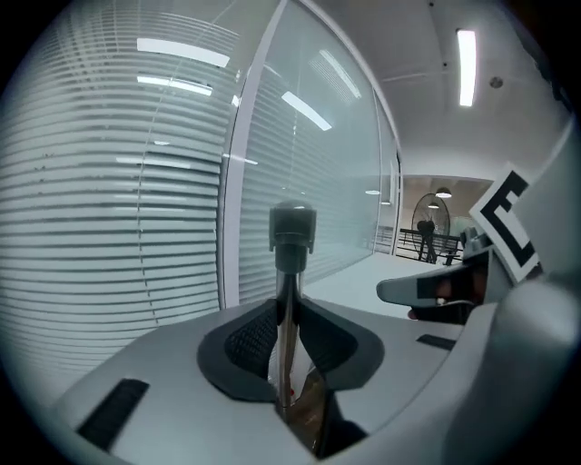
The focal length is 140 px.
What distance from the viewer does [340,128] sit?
1.622ft

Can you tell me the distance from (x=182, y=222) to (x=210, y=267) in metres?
0.105

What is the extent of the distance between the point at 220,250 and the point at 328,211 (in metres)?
0.379

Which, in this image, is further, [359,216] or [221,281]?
[359,216]

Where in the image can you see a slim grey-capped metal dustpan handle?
(289, 291)

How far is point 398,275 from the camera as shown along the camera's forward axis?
1.759 feet

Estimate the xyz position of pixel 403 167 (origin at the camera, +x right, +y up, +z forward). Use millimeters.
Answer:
(2295, 1330, 2170)

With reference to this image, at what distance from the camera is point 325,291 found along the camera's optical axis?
15.98 inches

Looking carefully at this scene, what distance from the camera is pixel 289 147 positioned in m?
0.339

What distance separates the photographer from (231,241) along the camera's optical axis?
248 mm

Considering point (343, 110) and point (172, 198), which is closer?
point (172, 198)

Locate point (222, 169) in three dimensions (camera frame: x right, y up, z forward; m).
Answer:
(-0.131, 0.122, 0.235)

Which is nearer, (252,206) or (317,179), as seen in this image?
(252,206)

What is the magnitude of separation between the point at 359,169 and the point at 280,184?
530 millimetres

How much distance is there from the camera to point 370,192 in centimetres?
78.3

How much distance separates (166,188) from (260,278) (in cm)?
28.1

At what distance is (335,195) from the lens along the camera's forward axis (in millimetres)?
509

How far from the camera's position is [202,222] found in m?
0.237
